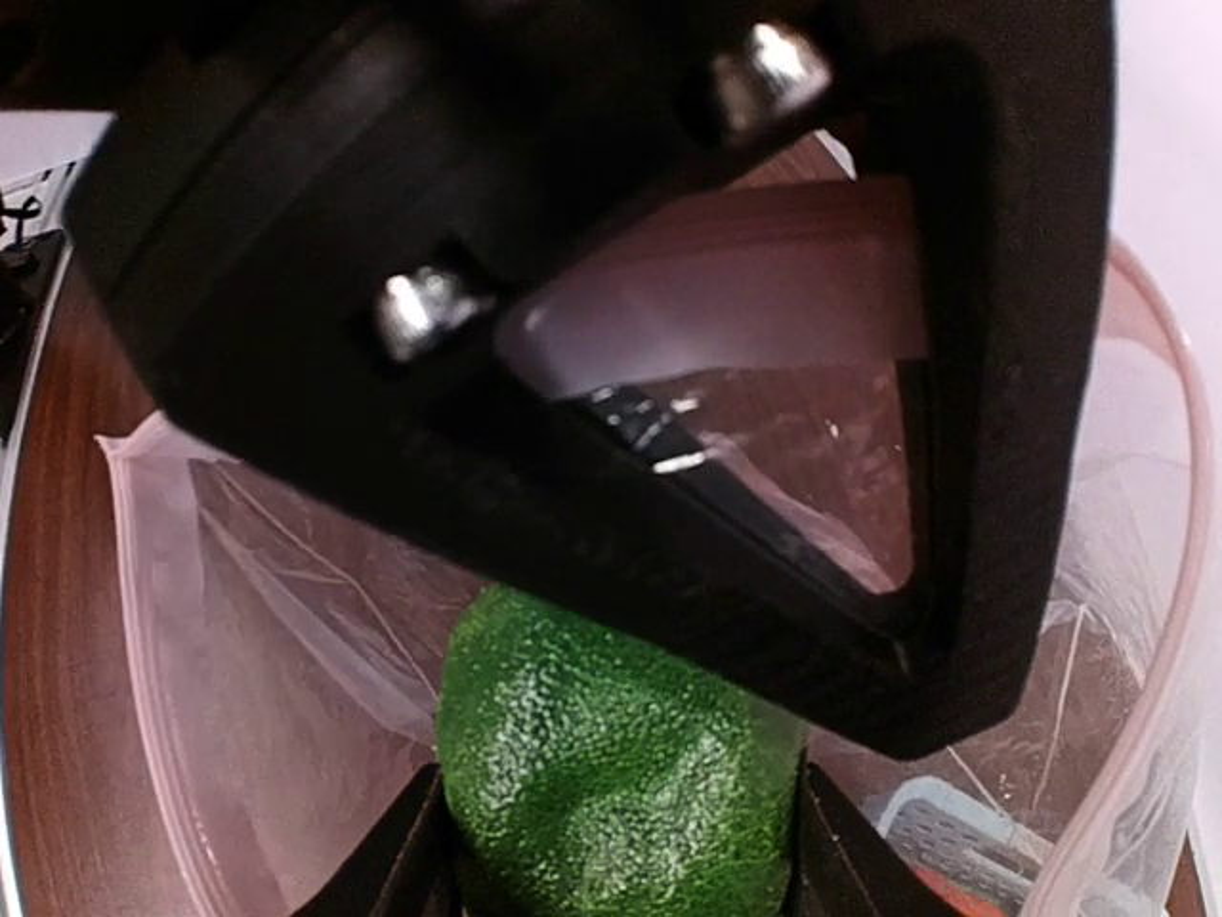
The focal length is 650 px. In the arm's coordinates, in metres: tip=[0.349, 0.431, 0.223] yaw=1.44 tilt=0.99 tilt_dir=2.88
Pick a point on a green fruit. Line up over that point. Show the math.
Green fruit: at (621, 782)
Spot straight below the gripper: (631, 801)
Offset right in the picture: about -0.005 m
Offset up in the picture: about 0.001 m
Picture right, in the arm's axes = (cos(yaw), sin(yaw)) = (cos(1.44), sin(1.44)) = (0.130, 0.991)
Picture up, in the arm's axes = (-sin(yaw), cos(yaw)) = (-0.991, 0.130)
Move = offset right * picture right + offset up * picture up = -0.005 * (0.130, 0.991) + 0.001 * (-0.991, 0.130) = (-0.002, -0.005) m
Goal = tip + move = (0.349, 0.431) + (-0.002, -0.005) = (0.347, 0.426) m
Length of the move = sqrt((-0.002)^2 + (-0.005)^2) = 0.005 m
Lined up to begin with (within 0.02 m)? 0.005 < 0.02, so yes
